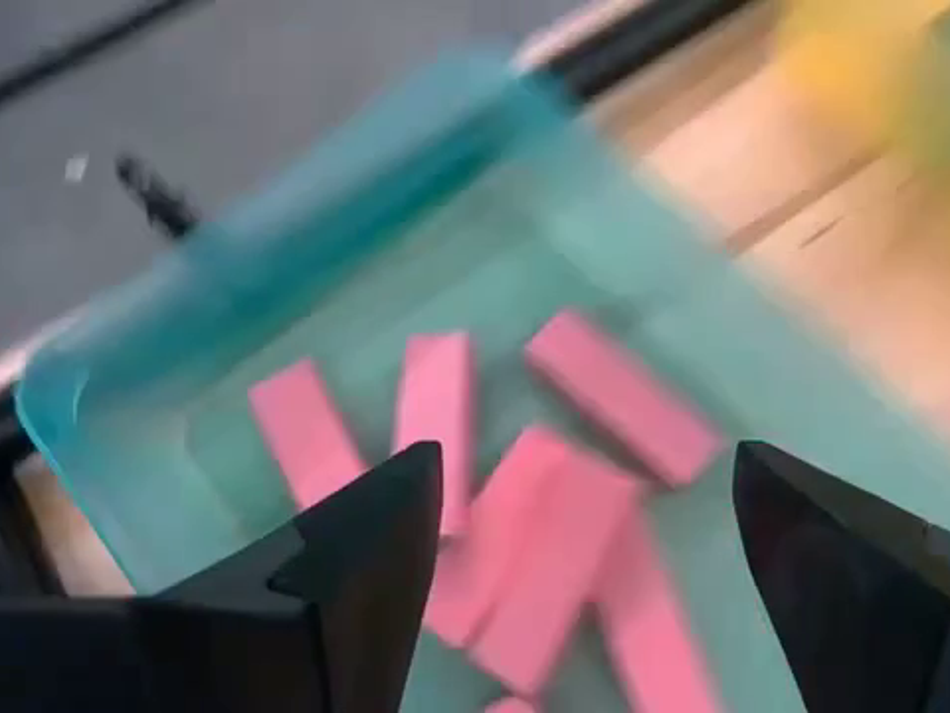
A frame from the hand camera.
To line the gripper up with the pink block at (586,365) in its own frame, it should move 0.8 cm to the right and 2.7 cm down.
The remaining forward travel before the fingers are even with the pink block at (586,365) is 12.8 cm.
